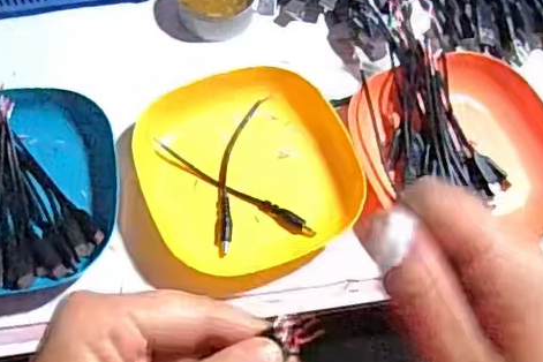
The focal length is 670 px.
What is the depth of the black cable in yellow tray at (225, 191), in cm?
45.9
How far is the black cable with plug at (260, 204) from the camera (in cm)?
44.9
